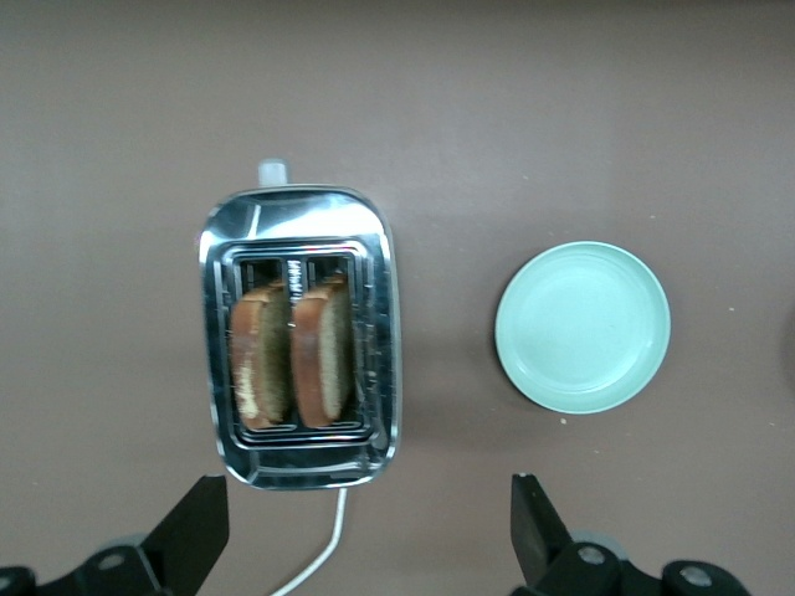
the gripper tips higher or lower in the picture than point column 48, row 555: higher
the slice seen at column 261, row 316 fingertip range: 22.0cm
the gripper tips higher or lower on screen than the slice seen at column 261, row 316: lower
